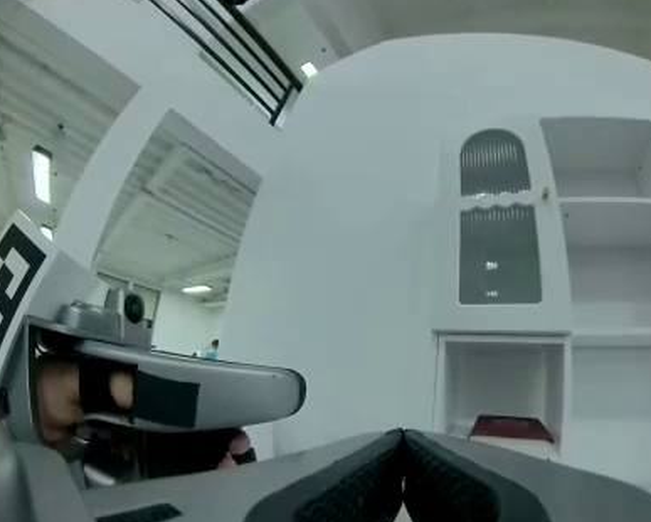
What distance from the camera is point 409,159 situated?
3.596ft

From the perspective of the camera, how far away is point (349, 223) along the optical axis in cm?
116.1

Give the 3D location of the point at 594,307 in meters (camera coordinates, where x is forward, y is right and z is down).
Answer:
(0.444, 0.737, 0.097)

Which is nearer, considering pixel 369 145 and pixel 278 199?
pixel 369 145

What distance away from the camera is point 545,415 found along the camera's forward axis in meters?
0.403

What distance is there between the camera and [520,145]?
0.537m

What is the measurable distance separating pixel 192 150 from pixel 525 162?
1962mm

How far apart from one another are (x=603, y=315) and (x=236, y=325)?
162.2 centimetres

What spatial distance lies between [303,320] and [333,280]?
0.220 meters

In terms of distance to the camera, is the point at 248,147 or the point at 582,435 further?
the point at 248,147

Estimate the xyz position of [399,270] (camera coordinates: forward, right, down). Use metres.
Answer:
(0.903, 0.265, 0.029)

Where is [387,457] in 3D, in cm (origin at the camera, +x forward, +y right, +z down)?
(7.3, 1.8, 7.0)

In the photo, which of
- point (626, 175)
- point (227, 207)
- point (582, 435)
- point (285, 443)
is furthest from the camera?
point (227, 207)

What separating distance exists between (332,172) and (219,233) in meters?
2.329

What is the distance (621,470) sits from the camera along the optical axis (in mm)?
213

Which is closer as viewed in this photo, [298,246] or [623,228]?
[623,228]

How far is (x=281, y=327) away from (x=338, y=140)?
3.575 ft

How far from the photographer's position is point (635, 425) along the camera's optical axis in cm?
24.5

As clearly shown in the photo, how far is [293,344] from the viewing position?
109.6 cm

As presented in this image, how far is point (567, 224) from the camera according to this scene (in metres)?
0.481

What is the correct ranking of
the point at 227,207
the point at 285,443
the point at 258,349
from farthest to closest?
1. the point at 227,207
2. the point at 258,349
3. the point at 285,443

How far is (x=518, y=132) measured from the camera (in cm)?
55.6

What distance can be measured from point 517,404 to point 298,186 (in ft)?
4.943
